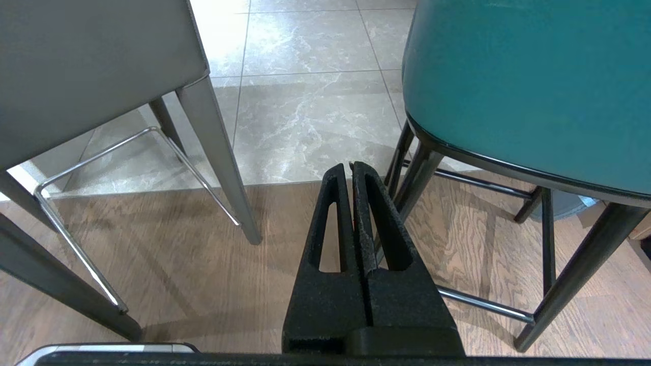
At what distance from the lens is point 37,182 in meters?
1.007

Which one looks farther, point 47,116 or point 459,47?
point 47,116

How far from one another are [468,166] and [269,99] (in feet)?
2.533

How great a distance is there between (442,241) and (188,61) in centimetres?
75.7

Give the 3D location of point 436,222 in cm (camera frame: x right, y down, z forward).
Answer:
(31.0, 11.2, 94.1)

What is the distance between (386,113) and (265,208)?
1.959 feet

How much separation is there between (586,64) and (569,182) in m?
0.159

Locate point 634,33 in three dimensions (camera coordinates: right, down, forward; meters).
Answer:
(0.202, -0.099, 0.215)

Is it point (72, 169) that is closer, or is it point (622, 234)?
point (622, 234)

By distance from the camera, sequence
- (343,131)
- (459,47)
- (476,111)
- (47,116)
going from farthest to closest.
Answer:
(343,131), (47,116), (476,111), (459,47)

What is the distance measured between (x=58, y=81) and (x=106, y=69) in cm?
5.0

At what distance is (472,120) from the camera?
33.2 cm

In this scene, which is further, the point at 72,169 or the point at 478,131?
the point at 72,169

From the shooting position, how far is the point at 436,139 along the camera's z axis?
0.392 meters

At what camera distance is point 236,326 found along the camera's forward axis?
0.763m

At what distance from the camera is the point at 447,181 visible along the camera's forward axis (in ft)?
3.396

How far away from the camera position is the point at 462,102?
32.0cm

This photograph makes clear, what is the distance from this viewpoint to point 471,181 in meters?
0.871

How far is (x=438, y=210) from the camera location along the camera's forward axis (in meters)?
0.966

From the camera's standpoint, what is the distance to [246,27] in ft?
5.339

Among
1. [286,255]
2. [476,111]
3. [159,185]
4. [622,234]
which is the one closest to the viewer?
[476,111]

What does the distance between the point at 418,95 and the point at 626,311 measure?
2.838 ft

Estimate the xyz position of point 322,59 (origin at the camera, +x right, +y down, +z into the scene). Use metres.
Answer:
(-0.024, -0.552, 1.461)
